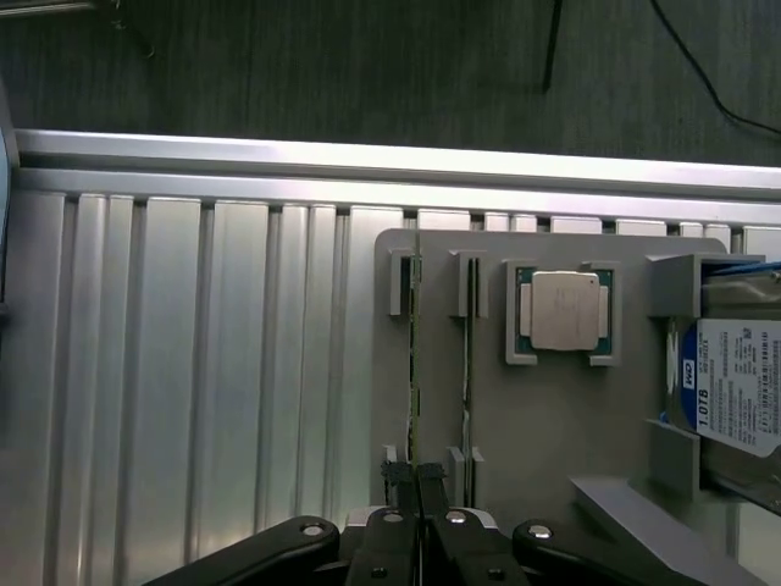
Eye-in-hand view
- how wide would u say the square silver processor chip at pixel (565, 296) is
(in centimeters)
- 3.8 centimeters
